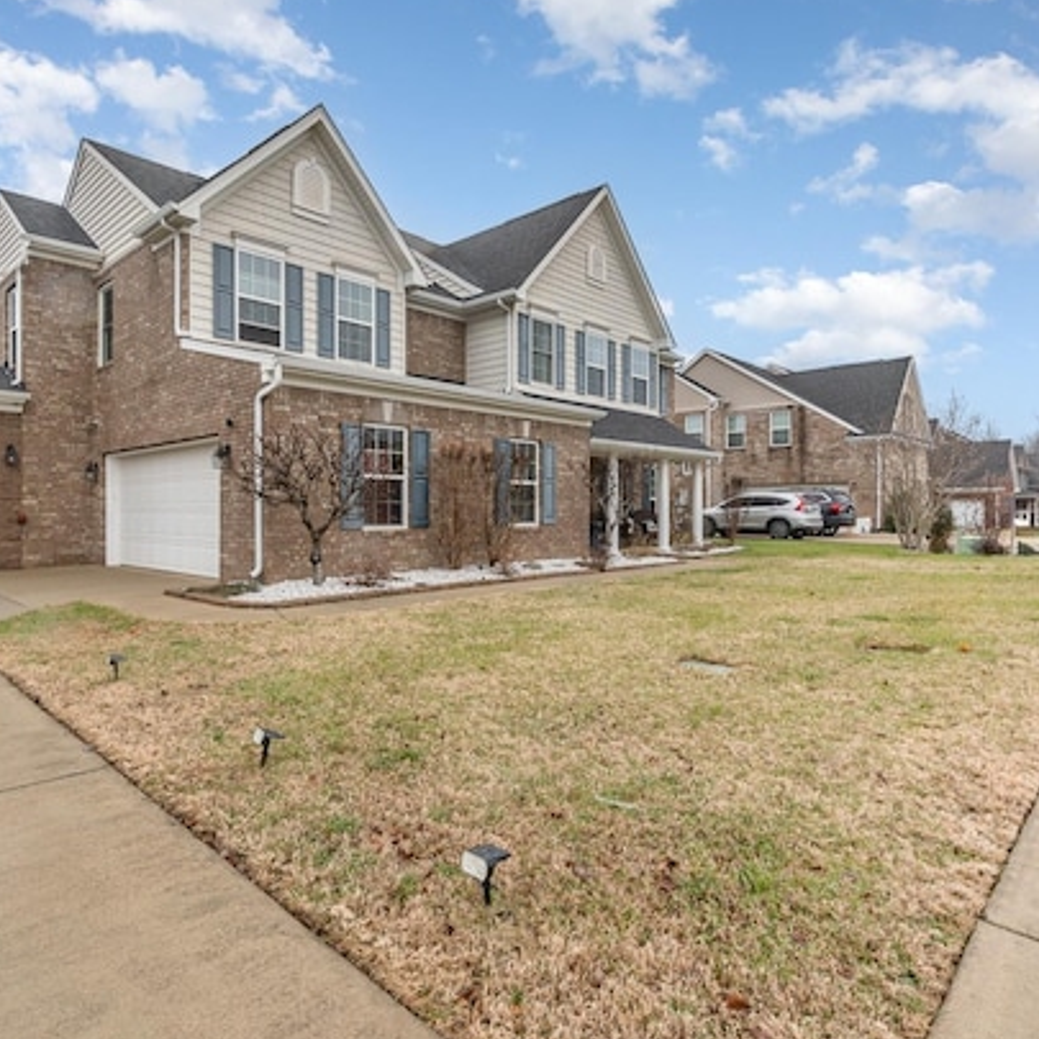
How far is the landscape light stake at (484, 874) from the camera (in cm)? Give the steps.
Edge pixels: (506, 849), (484, 904)
Actual span ~ 19.8 cm
Apparent span = sqrt((506 - 484)**2 + (904 - 849)**2) = 59 px
Focal length ~ 730 px
Depth = focal length * actual span / apparent span = 730 * 19.8 / 59 = 245.0 cm
